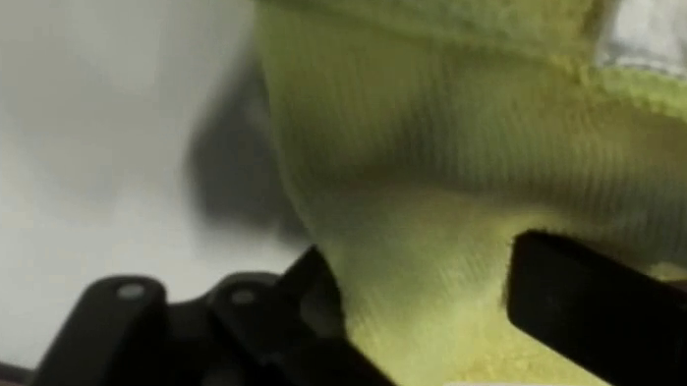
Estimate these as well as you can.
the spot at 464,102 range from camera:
13.0 centimetres
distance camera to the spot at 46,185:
15.9 centimetres
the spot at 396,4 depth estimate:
12.1 centimetres
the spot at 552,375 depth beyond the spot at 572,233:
3.3 centimetres
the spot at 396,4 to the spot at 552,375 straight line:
10.1 centimetres
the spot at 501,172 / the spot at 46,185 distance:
9.9 centimetres
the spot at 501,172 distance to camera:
13.5 centimetres
